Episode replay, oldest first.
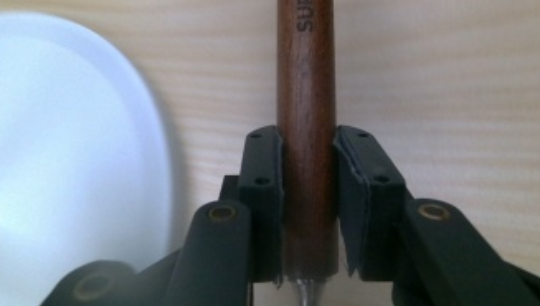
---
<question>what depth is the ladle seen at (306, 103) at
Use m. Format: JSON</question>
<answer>{"result_m": 0.093}</answer>
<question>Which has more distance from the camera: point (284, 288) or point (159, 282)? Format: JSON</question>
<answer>{"result": "point (284, 288)"}</answer>
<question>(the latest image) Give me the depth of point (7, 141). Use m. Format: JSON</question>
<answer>{"result_m": 0.155}</answer>
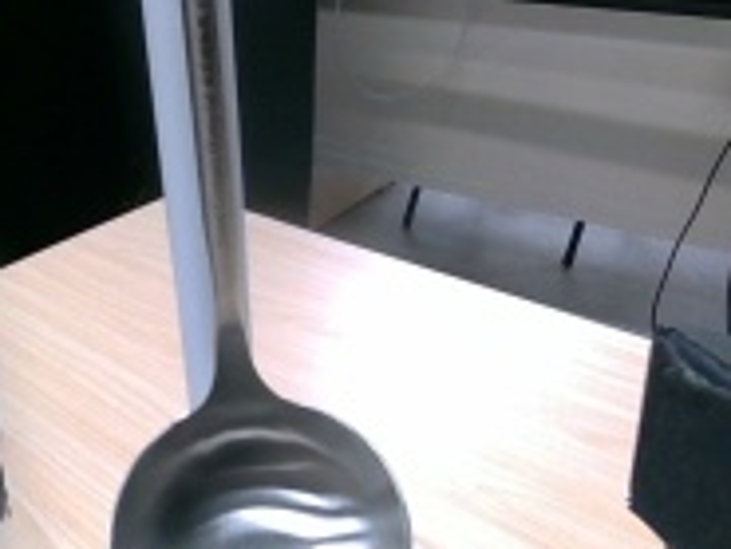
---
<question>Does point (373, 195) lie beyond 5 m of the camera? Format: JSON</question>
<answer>{"result": false}</answer>
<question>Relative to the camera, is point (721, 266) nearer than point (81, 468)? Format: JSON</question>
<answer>{"result": false}</answer>
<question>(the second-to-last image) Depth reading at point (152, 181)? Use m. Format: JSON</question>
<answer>{"result_m": 0.138}</answer>
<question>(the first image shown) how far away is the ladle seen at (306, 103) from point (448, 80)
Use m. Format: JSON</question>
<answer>{"result_m": 0.080}</answer>
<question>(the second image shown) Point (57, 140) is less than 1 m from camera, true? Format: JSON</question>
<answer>{"result": false}</answer>
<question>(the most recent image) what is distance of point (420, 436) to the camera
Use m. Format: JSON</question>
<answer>{"result_m": 0.469}</answer>
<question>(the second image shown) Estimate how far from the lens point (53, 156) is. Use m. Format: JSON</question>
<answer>{"result_m": 1.719}</answer>
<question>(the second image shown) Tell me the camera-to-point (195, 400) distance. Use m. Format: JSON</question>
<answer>{"result_m": 0.222}</answer>
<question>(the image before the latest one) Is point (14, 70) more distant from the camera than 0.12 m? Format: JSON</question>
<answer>{"result": true}</answer>
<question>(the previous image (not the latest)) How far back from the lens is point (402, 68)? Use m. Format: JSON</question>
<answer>{"result_m": 0.146}</answer>
